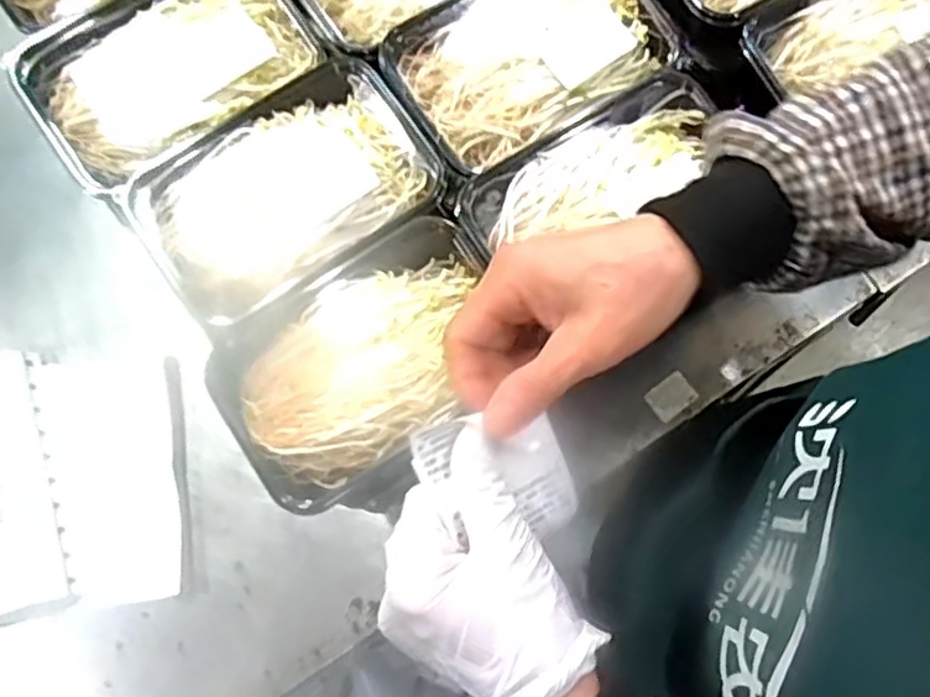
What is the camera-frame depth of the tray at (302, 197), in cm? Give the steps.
Edge pixels: (161, 268), (400, 118)
Actual span across the line of sight: about 18.2 cm
Span in the image = sqrt((400 - 161)^2 + (268 - 118)^2) = 282 px
Focal length: about 740 px
Depth = focal length * actual span / span in the image = 740 * 18.2 / 282 = 47.8 cm
